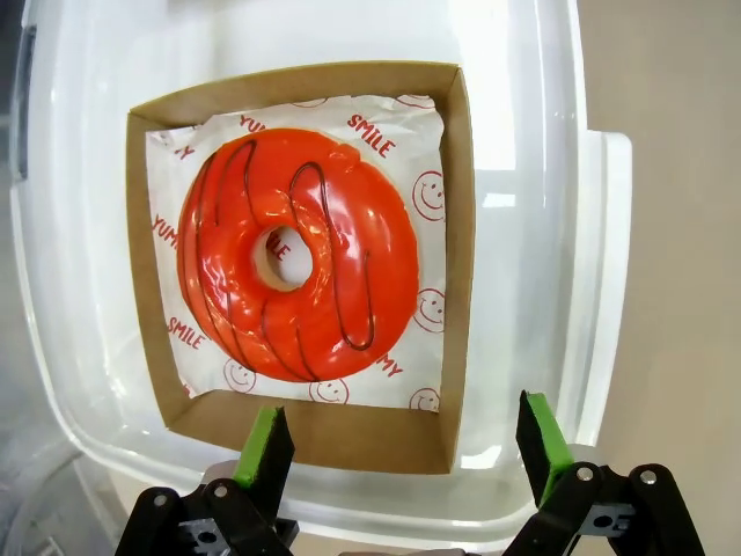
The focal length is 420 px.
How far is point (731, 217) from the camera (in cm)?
13.4
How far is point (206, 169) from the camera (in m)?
0.14
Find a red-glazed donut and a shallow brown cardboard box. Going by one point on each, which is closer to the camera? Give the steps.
Red-glazed donut: pixel (269, 180), depth ≈ 12.8 cm
Shallow brown cardboard box: pixel (349, 437), depth ≈ 17.2 cm
Depths: 12.8 < 17.2
Closer to the camera: red-glazed donut
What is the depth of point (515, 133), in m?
0.14
